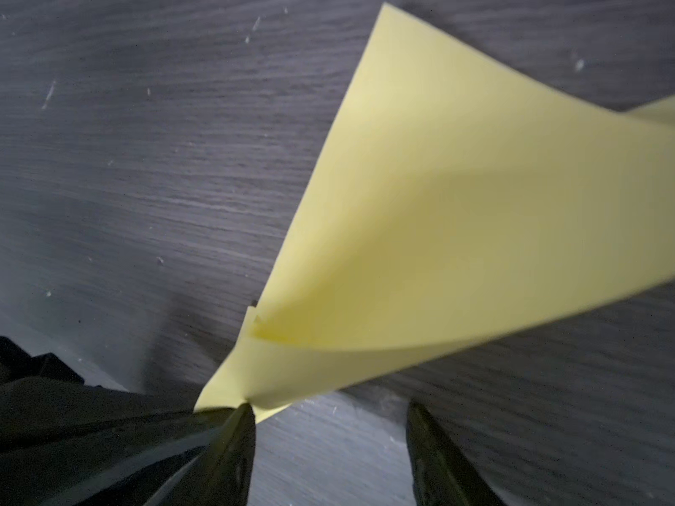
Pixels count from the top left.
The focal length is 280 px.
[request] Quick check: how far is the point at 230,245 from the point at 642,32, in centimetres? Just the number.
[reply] 12.8
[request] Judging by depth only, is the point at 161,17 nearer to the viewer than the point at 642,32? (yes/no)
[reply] No.
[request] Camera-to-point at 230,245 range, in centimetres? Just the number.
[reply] 11.5
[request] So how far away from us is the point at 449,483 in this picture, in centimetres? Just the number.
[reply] 6.3
